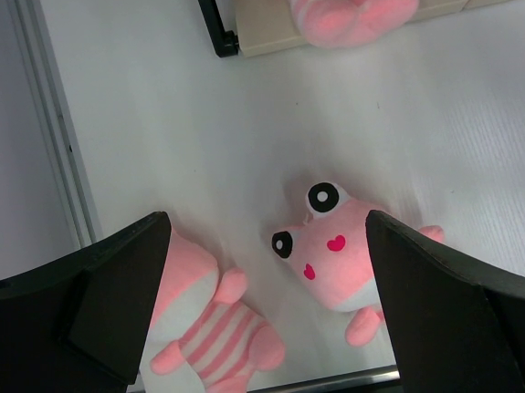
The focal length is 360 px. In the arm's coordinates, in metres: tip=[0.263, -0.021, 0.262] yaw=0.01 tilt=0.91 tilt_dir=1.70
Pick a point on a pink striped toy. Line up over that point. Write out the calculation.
Pink striped toy: at (341, 5)
Where the gripper would land: (304, 198)
Offset right in the picture ~ 0.039 m
Offset up in the picture ~ 0.160 m
Picture right, in the arm's axes = (cos(yaw), sin(yaw)) = (cos(0.01), sin(0.01)) = (1.000, 0.010)
Picture up, in the arm's axes = (-sin(yaw), cos(yaw)) = (-0.010, 1.000)
Move = offset right * picture right + offset up * picture up = 0.039 * (1.000, 0.010) + 0.160 * (-0.010, 1.000) = (0.037, 0.160) m
New position = tip + move = (0.263, -0.021) + (0.037, 0.160) = (0.300, 0.139) m
Distance to move = sqrt(0.037**2 + 0.160**2) = 0.164 m
Lined up before moving (within 0.02 m)? 0.164 >= 0.02, so no
